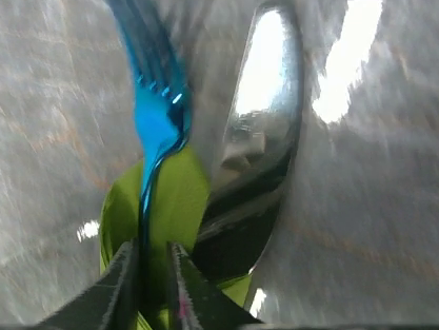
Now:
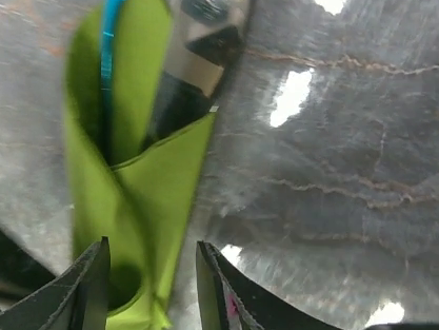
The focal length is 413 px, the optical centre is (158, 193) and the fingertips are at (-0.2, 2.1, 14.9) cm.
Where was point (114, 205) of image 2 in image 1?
out of view
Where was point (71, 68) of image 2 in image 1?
[110, 220]
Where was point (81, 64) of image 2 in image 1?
[120, 217]
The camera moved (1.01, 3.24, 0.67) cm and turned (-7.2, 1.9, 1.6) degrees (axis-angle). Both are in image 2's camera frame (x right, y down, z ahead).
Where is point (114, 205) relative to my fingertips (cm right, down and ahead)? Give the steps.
Match in image 1: out of view, so can't triangulate
Depth ≈ 15.1 cm
Right of the camera = (x − centre x) × depth / focal length = (114 − 158) × 15.1 / 413 = -1.6 cm
Down from the camera = (y − centre y) × depth / focal length = (205 − 193) × 15.1 / 413 = 0.4 cm
Offset = (right, down, depth) − fingertips = (-1.6, 0.4, 15.1) − (-0.2, 2.1, 14.9) = (-1.4, -1.7, 0.2) cm
Would closing now pinch that exact spot? maybe
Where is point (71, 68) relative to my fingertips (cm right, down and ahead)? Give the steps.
Match in image 1: (110, 220)
Lens distortion: small
Without the rotation = (110, 220) rotated by (7.2, -1.9, -1.6) degrees = (96, 170)
Parallax in y = 170 − 68 = 102 px
Pixels from centre = 170 − 193 = -23 px
Depth = (focal length × move down − pixels from centre × move ahead) / parallax = (413 × 3.24 − (-23) × 0.67) / 102 = (1338.12 − (-15.41)) / 102 = 1353.53 / 102 = 13.3 cm
Right of the camera = (x − centre x) × depth / focal length = (71 − 158) × 13.3 / 413 = -2.8 cm
Down from the camera = (y − centre y) × depth / focal length = (68 − 193) × 13.3 / 413 = -4.0 cm
Offset = (right, down, depth) − fingertips = (-2.8, -4.0, 13.3) − (-0.2, 2.1, 14.9) = (-2.6, -6.1, -1.6) cm
Would closing now pinch that exact spot? no
